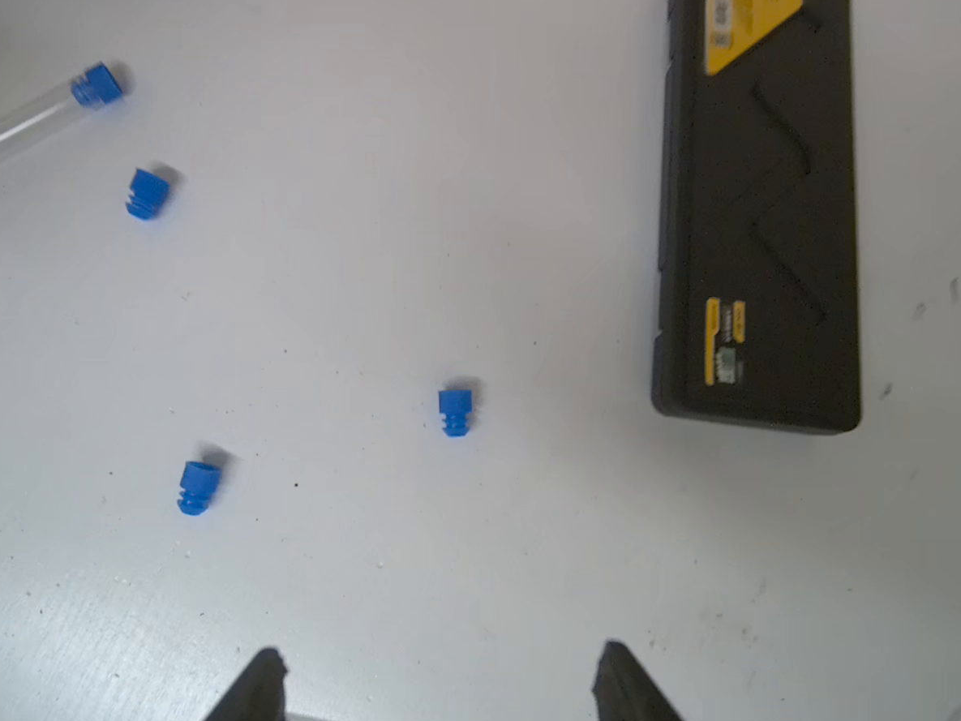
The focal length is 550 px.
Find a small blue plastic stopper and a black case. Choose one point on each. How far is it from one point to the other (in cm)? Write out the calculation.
Small blue plastic stopper: at (149, 189), depth ≈ 27.7 cm
Black case: at (760, 125), depth ≈ 28.2 cm
Offset in the image plane ≈ 31.5 cm
Depth offset = 28.2 - 27.7 = 0.5 cm
Distance = sqrt(offset in the image plane^2 + depth offset^2) = sqrt(31.5^2 + 0.5^2) = 31.5 cm
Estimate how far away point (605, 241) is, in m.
0.294
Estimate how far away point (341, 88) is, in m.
0.305
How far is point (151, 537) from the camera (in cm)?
25.5
